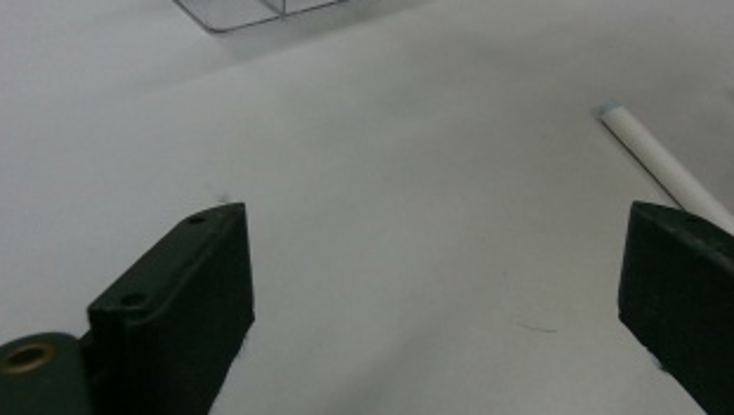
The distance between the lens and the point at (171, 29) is 0.27 meters.
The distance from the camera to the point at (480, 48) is 0.30 meters.
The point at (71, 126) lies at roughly 0.21 meters from the camera.
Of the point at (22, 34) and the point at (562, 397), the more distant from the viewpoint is the point at (22, 34).
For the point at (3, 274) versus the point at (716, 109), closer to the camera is the point at (3, 274).
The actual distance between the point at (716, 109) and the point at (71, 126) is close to 0.33 meters.
